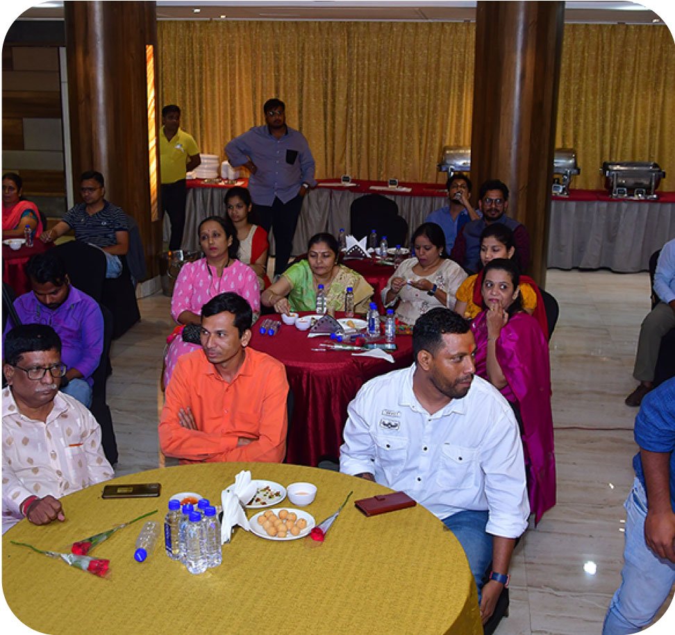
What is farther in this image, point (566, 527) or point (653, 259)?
point (653, 259)

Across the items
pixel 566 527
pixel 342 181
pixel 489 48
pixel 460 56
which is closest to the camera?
pixel 566 527

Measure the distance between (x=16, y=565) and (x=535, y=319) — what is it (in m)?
2.35

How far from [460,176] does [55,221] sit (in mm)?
7184

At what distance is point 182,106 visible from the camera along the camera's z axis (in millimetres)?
12766

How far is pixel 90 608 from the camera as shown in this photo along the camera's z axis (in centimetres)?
188

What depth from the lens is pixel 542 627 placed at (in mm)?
3096

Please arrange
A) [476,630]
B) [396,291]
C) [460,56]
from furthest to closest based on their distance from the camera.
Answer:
[460,56]
[396,291]
[476,630]

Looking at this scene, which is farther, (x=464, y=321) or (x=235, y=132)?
(x=235, y=132)

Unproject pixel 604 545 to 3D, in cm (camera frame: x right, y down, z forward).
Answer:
(115, 99, 370)

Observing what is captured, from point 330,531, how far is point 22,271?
4.09 m

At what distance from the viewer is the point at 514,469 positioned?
8.73 feet

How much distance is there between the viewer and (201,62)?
12.5 metres

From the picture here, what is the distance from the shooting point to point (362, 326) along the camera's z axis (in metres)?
4.43

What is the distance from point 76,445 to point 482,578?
4.52ft

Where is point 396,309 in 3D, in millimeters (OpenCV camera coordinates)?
(369, -52, 5391)

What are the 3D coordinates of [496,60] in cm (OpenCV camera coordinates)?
(128, -207, 692)

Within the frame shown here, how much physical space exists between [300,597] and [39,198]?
11134 millimetres

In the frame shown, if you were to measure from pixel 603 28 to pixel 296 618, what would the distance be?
11.4m

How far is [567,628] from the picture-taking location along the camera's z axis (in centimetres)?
309

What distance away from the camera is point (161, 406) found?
17.2 feet

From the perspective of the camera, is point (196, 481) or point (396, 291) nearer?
point (196, 481)

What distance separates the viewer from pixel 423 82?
1219cm
